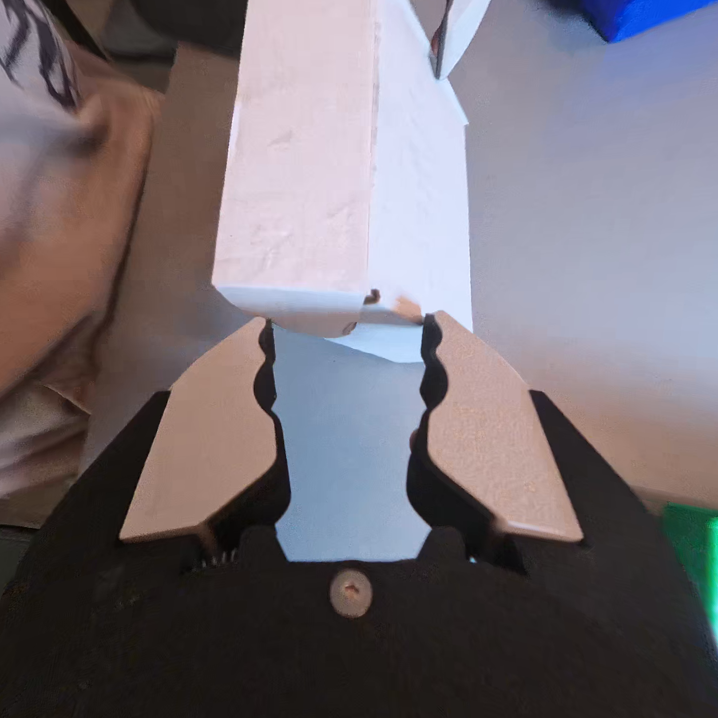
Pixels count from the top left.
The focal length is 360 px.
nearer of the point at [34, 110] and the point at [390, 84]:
the point at [390, 84]
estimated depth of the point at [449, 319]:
122 mm
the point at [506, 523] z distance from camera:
64 mm
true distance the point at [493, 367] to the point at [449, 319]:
29 mm
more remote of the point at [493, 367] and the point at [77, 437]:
the point at [77, 437]
